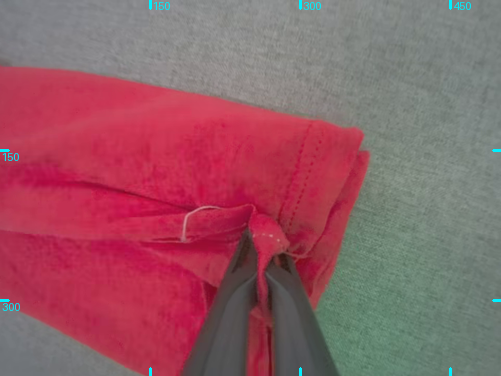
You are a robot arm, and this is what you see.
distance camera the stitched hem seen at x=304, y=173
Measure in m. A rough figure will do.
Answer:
Approx. 0.09 metres
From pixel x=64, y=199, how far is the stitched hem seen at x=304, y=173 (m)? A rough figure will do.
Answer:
Approx. 0.10 metres
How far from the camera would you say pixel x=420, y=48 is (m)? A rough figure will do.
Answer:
Approx. 0.10 metres
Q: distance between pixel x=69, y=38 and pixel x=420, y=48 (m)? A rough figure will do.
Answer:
Approx. 0.17 metres
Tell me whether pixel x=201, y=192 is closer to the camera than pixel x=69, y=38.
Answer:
Yes
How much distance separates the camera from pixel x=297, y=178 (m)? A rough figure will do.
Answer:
Approx. 0.09 metres
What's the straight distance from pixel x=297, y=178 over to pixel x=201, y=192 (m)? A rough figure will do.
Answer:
Approx. 0.04 metres
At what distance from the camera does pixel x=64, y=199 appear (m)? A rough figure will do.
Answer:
Approx. 0.11 metres
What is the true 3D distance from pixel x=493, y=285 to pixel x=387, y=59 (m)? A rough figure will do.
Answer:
Approx. 0.10 metres
